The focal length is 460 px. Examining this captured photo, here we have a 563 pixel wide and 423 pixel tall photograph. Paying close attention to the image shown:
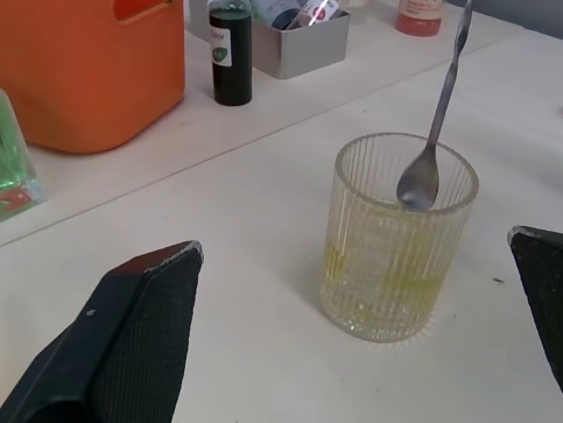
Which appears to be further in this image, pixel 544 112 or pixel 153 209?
pixel 544 112

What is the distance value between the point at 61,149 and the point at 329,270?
0.248 m

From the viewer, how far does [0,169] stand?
0.308 meters

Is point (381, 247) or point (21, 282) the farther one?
point (21, 282)

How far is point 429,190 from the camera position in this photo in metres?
0.230

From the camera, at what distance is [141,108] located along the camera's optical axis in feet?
1.280

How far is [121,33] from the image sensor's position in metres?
0.335

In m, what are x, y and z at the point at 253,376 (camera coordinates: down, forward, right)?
(0.083, 0.234, -0.014)

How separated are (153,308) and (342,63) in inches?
20.13

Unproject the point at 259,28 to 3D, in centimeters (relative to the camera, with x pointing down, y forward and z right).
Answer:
(-19.2, 48.6, -2.3)

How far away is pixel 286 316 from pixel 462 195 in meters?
0.119

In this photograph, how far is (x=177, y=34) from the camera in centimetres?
39.7

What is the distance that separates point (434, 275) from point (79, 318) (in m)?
0.184

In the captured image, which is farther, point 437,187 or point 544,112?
point 544,112

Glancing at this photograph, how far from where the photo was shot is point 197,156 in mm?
387

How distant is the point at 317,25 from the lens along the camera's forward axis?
490 mm

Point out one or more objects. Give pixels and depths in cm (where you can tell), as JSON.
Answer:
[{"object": "grey tray", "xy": [281, 26]}, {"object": "dark vial", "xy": [230, 39], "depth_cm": 40.4}]

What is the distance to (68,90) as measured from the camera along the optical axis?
0.331m
